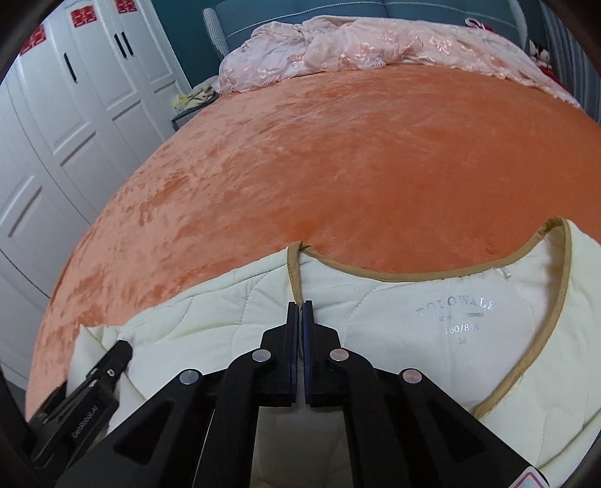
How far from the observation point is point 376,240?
0.471 ft

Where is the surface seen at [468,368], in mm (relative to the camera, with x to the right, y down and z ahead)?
(68, 47, 68)

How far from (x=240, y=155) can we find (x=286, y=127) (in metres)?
0.086

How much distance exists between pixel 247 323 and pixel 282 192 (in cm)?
12.5

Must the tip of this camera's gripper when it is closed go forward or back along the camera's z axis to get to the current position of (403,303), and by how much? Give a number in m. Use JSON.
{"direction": "back", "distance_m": 0.025}

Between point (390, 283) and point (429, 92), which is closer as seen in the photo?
point (390, 283)

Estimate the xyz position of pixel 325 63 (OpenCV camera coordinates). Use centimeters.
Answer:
(8.5, -64.9, 60.3)

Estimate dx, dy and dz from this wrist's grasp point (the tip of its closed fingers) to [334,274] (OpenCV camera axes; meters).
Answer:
(0.018, -0.024, 0.002)

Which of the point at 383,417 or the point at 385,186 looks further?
the point at 385,186

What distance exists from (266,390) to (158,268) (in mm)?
177

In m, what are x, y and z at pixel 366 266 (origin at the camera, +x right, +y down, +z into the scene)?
(0.038, 0.009, 0.134)

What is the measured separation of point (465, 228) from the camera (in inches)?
5.01

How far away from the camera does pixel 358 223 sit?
0.513 ft

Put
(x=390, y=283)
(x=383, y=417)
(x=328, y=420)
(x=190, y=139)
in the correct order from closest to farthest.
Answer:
(x=383, y=417) < (x=328, y=420) < (x=390, y=283) < (x=190, y=139)

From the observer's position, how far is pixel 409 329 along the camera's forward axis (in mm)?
94

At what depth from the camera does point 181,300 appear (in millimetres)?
146

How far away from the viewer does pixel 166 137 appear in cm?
116.3

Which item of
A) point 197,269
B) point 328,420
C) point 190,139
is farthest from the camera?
point 190,139

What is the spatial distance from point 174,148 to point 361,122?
0.423 metres

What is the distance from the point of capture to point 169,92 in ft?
3.631

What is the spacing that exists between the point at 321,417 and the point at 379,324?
0.052m

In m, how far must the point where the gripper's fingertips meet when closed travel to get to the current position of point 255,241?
0.072

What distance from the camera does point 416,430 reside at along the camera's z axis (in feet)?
0.144

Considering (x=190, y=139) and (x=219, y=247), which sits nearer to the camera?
(x=219, y=247)

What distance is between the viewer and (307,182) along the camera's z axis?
204mm

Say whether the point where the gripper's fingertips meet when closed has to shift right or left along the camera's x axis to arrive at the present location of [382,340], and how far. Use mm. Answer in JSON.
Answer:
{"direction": "right", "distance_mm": 36}

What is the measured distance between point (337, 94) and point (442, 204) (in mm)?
376
